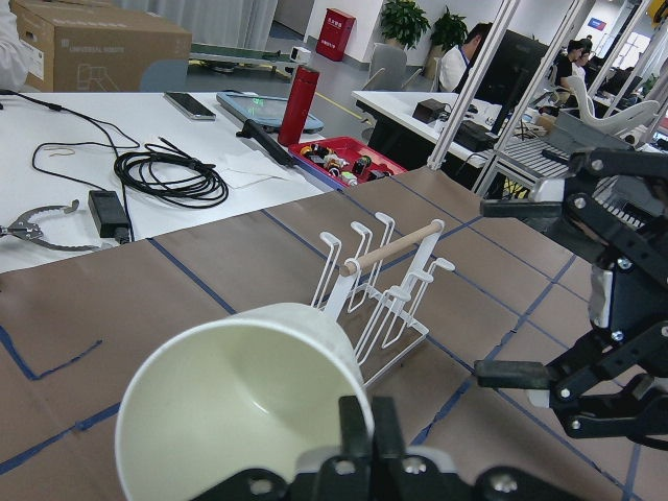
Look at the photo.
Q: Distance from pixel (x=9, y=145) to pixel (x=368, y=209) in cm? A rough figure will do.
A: 73 cm or so.
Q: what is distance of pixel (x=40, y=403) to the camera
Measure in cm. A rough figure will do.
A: 47 cm, roughly.
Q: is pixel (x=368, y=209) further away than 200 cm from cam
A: No
